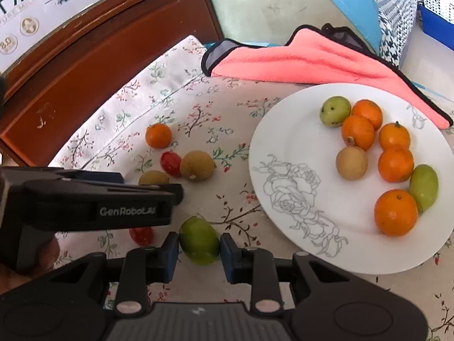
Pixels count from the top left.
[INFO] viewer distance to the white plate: 153 mm
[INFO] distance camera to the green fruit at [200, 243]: 130 mm
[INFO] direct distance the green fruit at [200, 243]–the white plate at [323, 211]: 93 mm
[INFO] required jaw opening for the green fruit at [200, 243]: 22 mm
